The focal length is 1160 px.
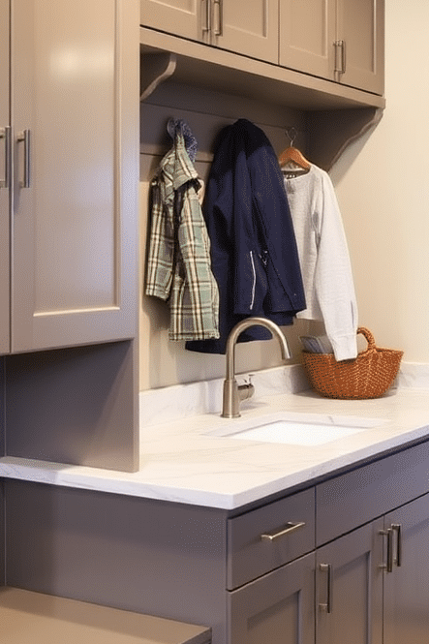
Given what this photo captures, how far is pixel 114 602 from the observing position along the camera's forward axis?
7.58ft

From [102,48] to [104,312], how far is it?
0.52 metres

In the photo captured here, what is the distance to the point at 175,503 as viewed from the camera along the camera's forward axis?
2.21m

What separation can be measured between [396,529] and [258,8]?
1.42m

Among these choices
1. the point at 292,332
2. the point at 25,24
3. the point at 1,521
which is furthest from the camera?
the point at 292,332

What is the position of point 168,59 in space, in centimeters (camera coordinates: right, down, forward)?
(-11, -63, 278)

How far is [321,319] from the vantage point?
387cm

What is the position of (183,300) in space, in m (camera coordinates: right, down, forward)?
(-0.08, -0.06, 3.10)

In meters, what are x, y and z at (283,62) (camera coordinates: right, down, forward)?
(0.19, -0.73, 3.27)

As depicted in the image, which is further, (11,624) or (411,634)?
(411,634)

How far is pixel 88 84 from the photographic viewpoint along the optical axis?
226cm

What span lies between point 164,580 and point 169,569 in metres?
0.03

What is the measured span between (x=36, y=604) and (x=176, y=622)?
313 mm

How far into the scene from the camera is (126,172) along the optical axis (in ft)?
7.79

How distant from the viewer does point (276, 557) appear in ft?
7.68

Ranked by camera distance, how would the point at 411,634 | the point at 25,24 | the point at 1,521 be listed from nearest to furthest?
1. the point at 25,24
2. the point at 1,521
3. the point at 411,634

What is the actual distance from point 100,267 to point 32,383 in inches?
13.1

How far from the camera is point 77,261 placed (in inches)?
88.2

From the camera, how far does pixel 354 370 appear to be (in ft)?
12.2

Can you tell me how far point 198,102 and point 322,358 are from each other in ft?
3.16

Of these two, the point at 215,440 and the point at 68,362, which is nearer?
the point at 68,362

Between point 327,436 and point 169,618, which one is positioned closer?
point 169,618

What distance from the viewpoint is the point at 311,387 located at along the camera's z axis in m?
3.99
